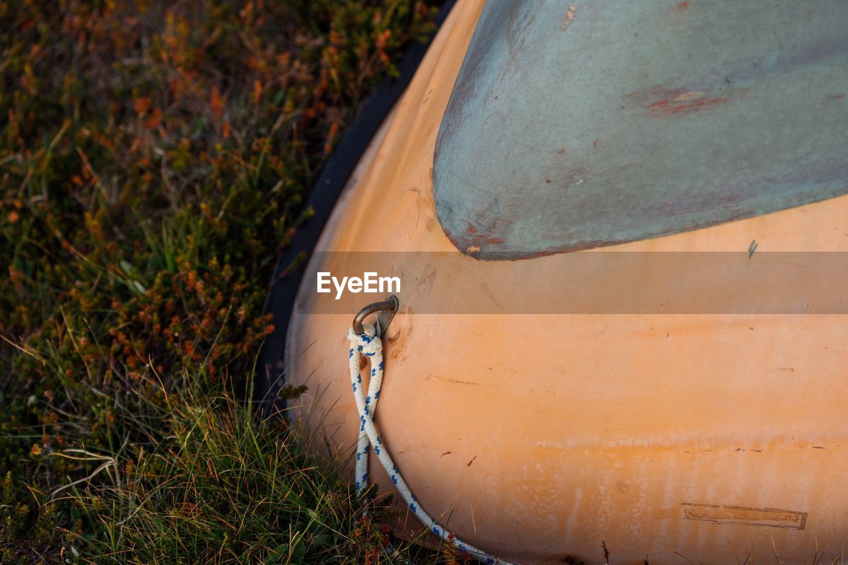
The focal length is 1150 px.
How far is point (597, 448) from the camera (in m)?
1.07
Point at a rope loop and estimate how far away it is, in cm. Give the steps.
Position in the image: (375, 440)
Endpoints: (348, 330), (480, 561)
Size in pixels = sqrt((480 - 348)**2 + (561 - 330)**2) = 266 px
Physical size ~ 27.0 cm
Distance = focal length * physical size / size in pixels = 1150 * 27.0 / 266 = 116.7 cm
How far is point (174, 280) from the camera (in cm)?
145.6
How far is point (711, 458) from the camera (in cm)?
105.3
